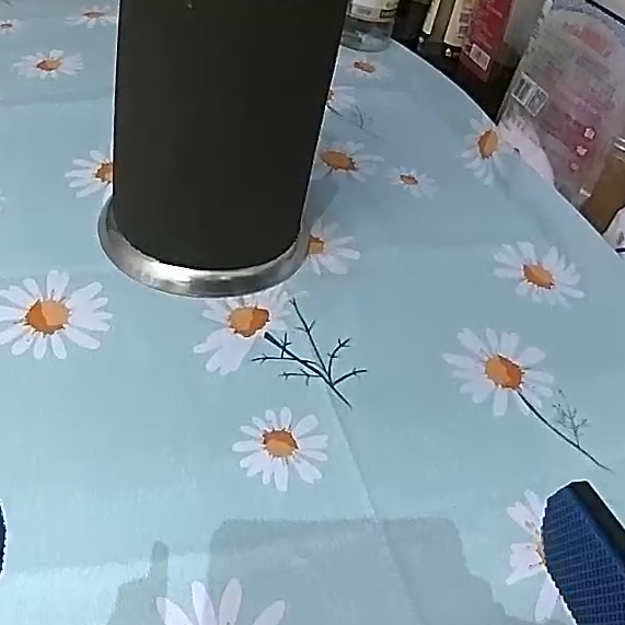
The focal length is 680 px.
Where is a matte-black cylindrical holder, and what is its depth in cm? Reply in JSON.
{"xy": [222, 67], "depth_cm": 27.0}
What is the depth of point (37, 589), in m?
0.22
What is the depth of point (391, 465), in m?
0.28
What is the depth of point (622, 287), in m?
0.37
